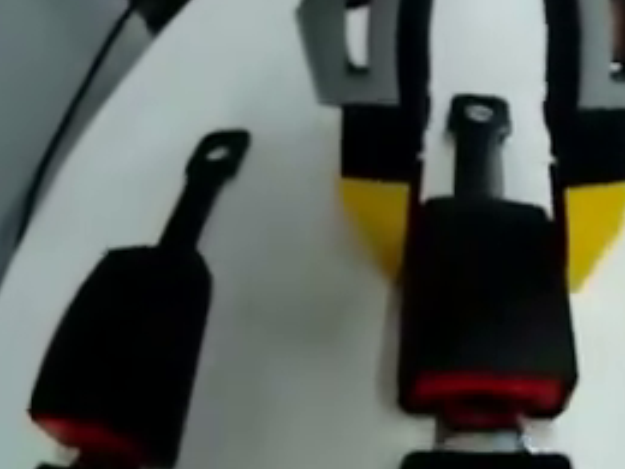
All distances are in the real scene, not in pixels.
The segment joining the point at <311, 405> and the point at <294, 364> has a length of 1.6 centimetres.
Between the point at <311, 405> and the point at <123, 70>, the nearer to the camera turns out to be the point at <311, 405>.
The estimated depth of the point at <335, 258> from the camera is 19.1 centimetres.
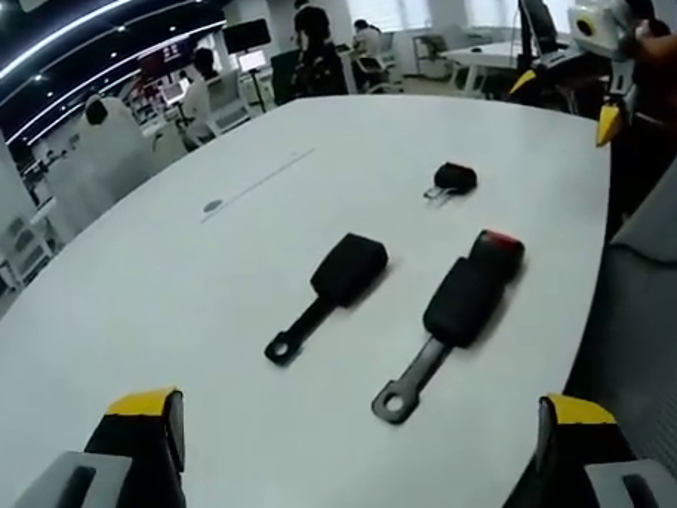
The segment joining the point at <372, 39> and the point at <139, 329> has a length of 431.6 centimetres.
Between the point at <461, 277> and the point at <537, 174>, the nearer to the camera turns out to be the point at <461, 277>.
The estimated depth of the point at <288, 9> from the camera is 480.4 centimetres.
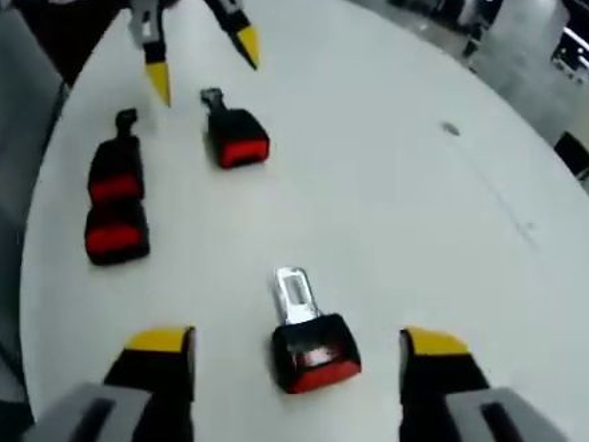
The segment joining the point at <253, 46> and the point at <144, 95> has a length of 18.0 centimetres.
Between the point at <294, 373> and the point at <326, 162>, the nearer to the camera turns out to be the point at <294, 373>.
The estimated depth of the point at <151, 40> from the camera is 19.5 centimetres.
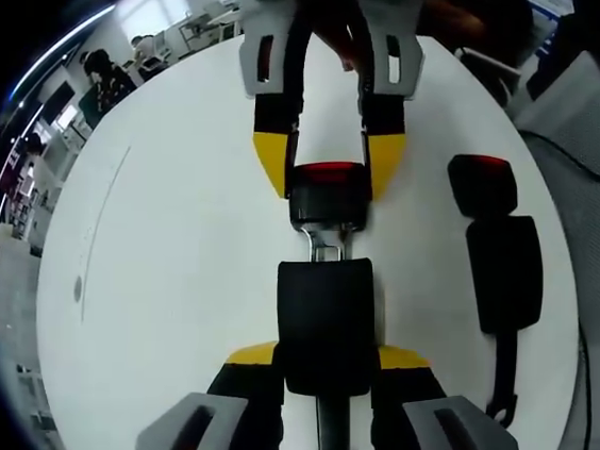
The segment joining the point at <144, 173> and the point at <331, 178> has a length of 24.6 centimetres.
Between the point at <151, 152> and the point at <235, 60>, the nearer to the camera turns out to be the point at <151, 152>.
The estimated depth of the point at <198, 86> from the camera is 30.9 centimetres.
